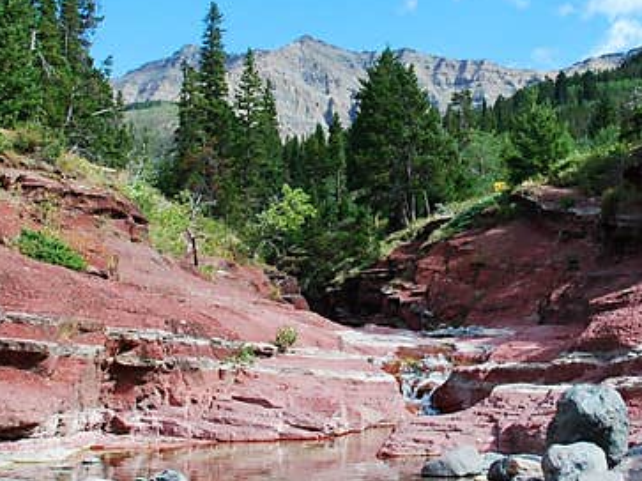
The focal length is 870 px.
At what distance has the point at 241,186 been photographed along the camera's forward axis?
7044cm

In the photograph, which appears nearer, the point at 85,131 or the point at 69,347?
the point at 69,347

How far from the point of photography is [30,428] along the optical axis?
61.8 feet

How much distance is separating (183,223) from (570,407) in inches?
1461

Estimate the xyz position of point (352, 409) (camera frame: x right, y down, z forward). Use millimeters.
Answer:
(898, 4488, 23299)

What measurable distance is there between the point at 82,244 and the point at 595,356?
640 inches

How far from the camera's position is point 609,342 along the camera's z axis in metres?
19.1

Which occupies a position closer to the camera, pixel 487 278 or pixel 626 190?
pixel 626 190

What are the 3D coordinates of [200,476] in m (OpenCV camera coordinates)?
(-2.11, 4.27, 16.22)

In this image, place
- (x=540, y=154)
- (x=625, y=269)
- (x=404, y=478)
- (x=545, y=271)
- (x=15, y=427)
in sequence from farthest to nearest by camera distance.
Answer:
(x=540, y=154), (x=545, y=271), (x=625, y=269), (x=15, y=427), (x=404, y=478)

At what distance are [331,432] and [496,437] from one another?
524 centimetres

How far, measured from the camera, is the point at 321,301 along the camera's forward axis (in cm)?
6037

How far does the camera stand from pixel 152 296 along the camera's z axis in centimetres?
2435

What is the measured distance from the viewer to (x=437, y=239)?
5085 centimetres

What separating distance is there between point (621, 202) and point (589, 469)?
19.4 m

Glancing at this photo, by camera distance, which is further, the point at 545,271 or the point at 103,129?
the point at 103,129

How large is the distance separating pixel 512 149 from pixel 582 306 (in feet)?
124

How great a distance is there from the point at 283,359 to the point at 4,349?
8.30m

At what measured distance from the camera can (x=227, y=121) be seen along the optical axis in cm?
7155

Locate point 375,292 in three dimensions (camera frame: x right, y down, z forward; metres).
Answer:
(3.47, 3.21, 53.63)

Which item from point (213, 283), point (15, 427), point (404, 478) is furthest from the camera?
point (213, 283)

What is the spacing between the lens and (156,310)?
76.1 feet

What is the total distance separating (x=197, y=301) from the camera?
1027 inches
